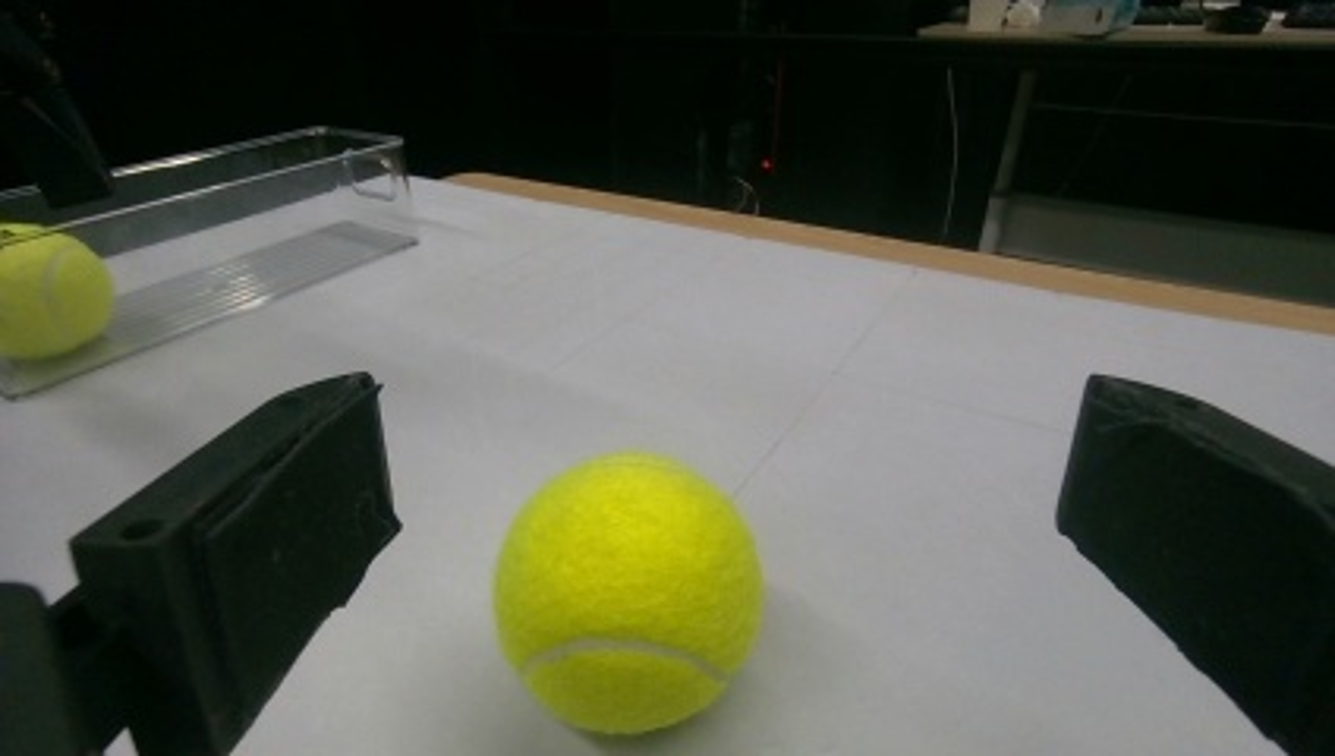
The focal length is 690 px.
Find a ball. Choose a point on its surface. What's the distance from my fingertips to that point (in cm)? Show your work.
Where the fingertips would meet: pixel (720, 417), depth ≈ 11.2 cm
Ball: pixel (631, 587), depth ≈ 14.2 cm
Ahead = object depth − fingertip depth = 14.2 − 11.2 = 3.0 cm
Right of the fingertips ≈ -1.6 cm
Down from the fingertips ≈ 3.7 cm
Distance = √(ahead² + right² + down²) = √(3.0² + (-1.6)² + 3.7²) = 5.0 cm
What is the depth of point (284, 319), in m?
0.390
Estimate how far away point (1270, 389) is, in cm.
30.4
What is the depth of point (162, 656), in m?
0.057
